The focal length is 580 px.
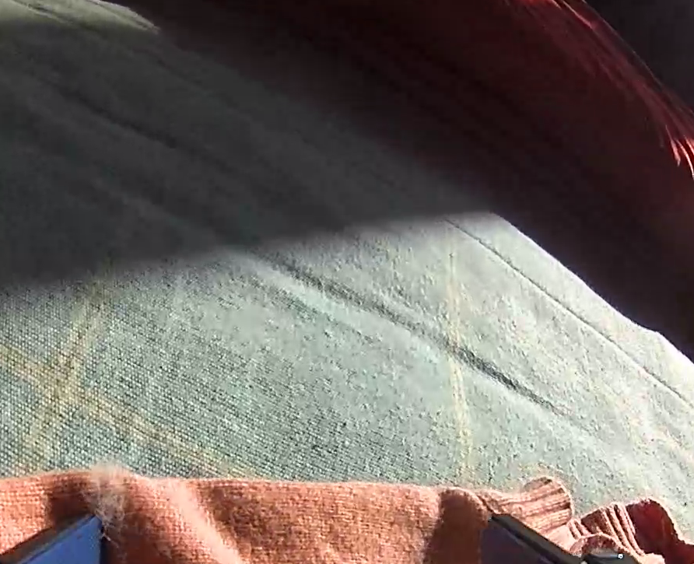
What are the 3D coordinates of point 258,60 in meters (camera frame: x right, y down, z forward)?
(-0.053, -0.143, 0.350)

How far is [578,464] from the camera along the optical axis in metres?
0.274

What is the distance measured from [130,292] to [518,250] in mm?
267

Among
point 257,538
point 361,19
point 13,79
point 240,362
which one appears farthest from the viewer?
point 361,19

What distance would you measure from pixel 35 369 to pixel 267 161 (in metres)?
0.166

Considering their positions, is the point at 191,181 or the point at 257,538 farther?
the point at 191,181

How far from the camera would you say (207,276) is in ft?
0.702

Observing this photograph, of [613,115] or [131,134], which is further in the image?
[613,115]

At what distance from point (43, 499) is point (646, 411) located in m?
0.374

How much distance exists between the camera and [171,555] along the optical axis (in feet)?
0.427

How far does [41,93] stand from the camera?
8.93 inches

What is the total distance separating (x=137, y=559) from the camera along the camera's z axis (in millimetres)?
127

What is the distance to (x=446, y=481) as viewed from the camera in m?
0.214

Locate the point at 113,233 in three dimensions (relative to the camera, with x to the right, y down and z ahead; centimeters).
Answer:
(-8.5, -2.0, 20.2)

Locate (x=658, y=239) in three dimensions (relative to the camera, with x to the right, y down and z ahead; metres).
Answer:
(0.321, -0.055, 0.539)

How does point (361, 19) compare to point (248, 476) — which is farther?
point (361, 19)

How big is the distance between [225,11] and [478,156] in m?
0.217

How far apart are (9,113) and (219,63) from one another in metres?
0.143

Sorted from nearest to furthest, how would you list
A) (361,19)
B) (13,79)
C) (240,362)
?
(240,362) → (13,79) → (361,19)

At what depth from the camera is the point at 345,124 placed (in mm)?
352

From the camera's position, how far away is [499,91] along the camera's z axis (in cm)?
46.7

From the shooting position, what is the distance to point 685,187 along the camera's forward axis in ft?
1.665

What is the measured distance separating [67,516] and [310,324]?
0.403ft
